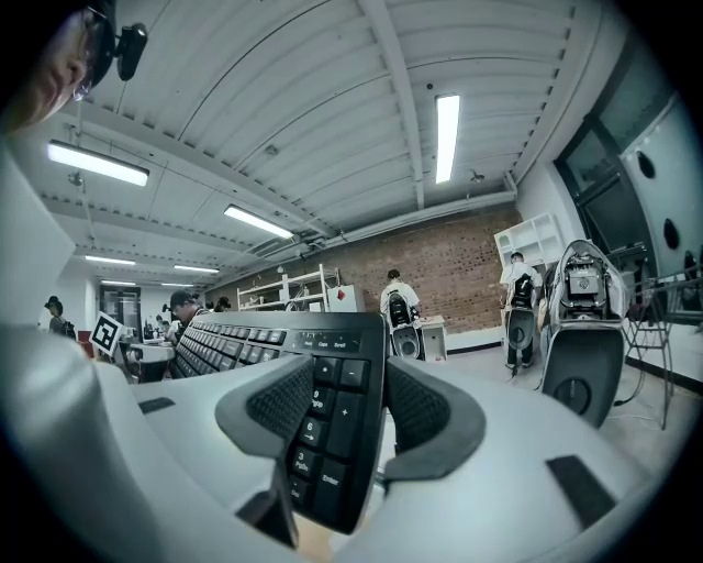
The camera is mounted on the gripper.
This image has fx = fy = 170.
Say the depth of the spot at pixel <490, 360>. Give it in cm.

Around 190.6 centimeters.

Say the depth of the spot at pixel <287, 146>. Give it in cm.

Around 148.3 centimeters.

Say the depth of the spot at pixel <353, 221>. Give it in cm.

Around 350.1 centimeters.

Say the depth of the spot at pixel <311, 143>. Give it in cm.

Around 150.7 centimeters.

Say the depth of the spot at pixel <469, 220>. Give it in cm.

Around 267.7 centimeters.

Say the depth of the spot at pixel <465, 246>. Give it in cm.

Around 269.0 centimeters.

